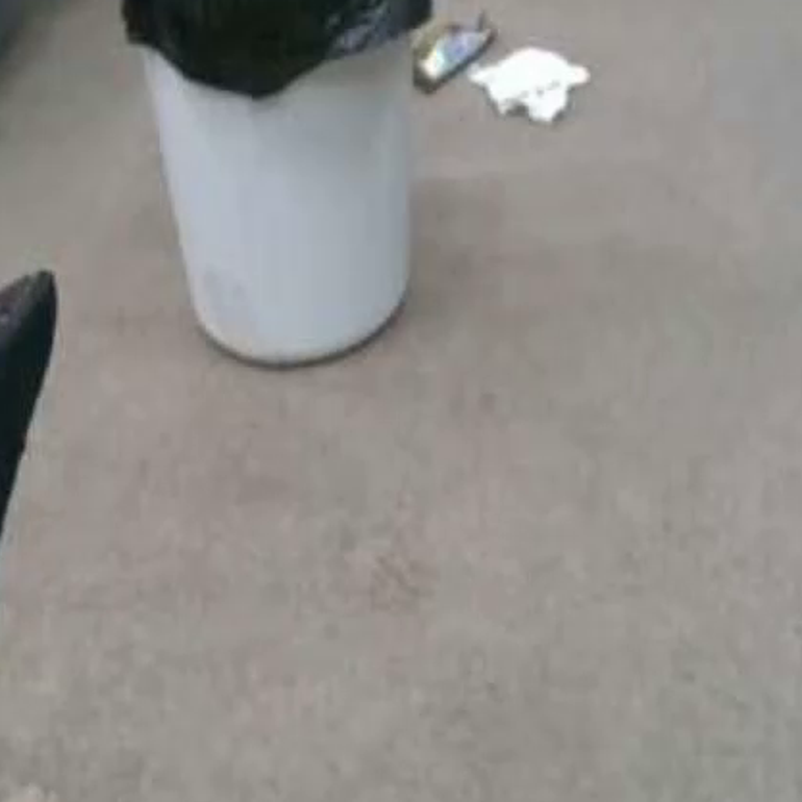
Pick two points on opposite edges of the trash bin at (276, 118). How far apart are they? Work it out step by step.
Actual span: about 20.0 cm
Edges: (161, 146), (409, 86)
Apparent span = sqrt((409 - 161)^2 + (146 - 86)^2) = 255 px
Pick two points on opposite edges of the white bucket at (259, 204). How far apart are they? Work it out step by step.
Actual span: about 19.3 cm
Edges: (173, 209), (409, 198)
Apparent span = sqrt((409 - 173)^2 + (209 - 198)^2) = 236 px
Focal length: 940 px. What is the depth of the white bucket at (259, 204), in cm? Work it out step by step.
Depth = focal length * actual span / apparent span = 940 * 19.3 / 236 = 76.9 cm
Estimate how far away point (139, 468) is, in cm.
70.3
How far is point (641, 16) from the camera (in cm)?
131.5
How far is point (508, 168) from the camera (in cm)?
100.6
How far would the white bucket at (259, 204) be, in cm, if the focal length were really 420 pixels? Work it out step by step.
Depth = focal length * actual span / apparent span = 420 * 19.3 / 236 = 34.3 cm
